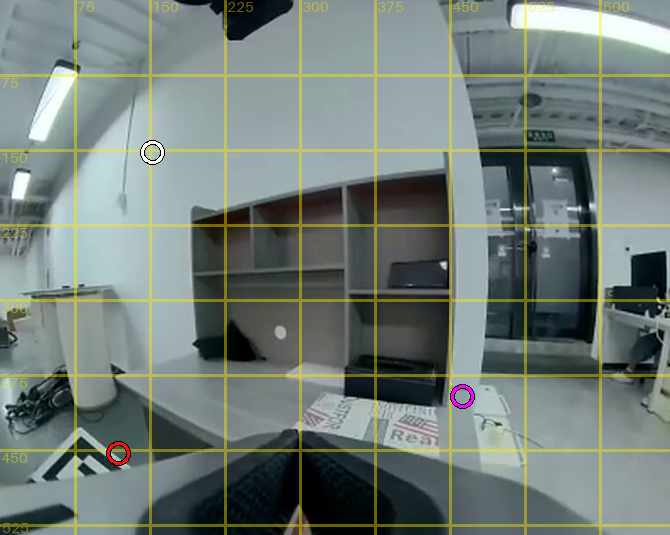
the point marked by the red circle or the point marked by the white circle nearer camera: point marked by the red circle
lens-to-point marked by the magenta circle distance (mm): 595
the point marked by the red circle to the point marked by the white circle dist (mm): 1661
